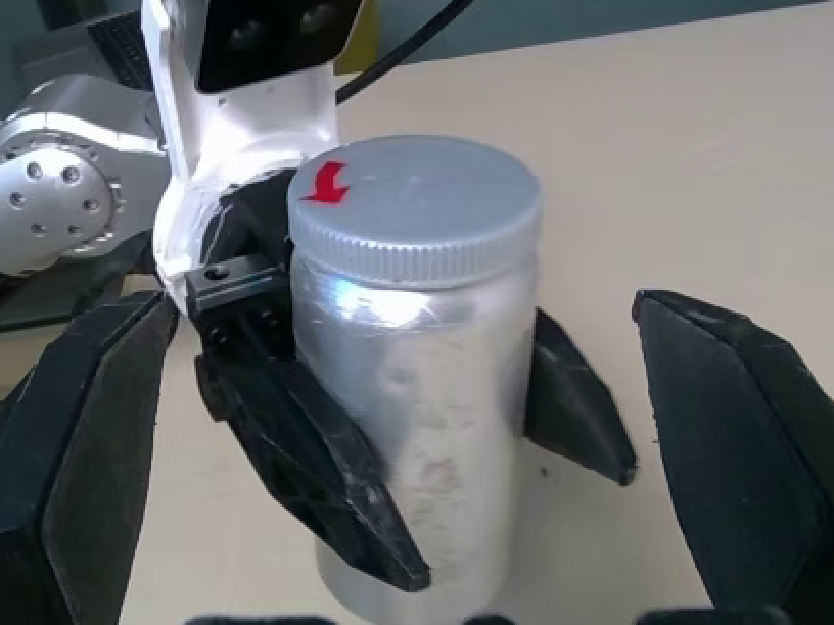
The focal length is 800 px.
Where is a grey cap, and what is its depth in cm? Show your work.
Position in the image: (411, 211)
Opposite edges: (289, 211), (540, 211)
Apparent span = 540 - 289 = 251 px
True span ≈ 4.7 cm
Distance from the camera = focal length · true span / apparent span = 800 · 4.7 / 251 = 15.0 cm
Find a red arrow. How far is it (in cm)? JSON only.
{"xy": [330, 193], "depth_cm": 15.7}
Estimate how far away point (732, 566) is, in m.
0.093
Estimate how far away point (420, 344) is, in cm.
14.8
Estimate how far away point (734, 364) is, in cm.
9.7
